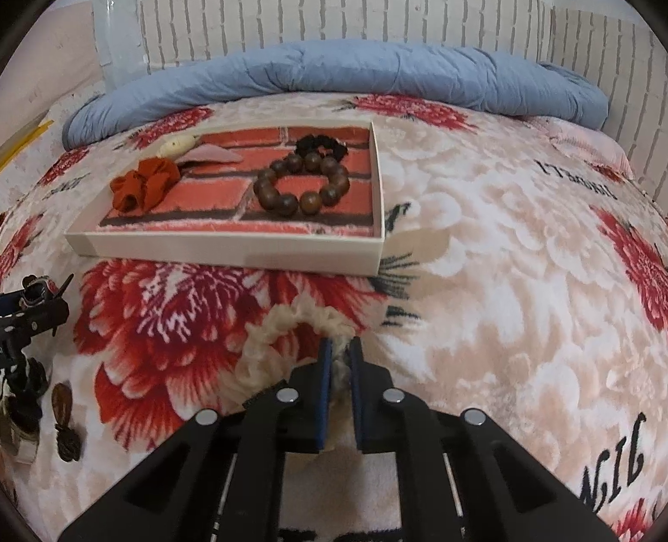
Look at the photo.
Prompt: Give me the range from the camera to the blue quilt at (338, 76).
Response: 52.6 centimetres.

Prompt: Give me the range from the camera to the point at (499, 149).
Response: 34.3 centimetres.

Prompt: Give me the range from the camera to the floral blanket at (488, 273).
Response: 17.5 centimetres.

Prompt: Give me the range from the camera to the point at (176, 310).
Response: 15.8 centimetres.

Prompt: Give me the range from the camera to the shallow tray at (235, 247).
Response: 16.7 centimetres.

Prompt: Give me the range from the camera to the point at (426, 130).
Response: 34.1 centimetres.

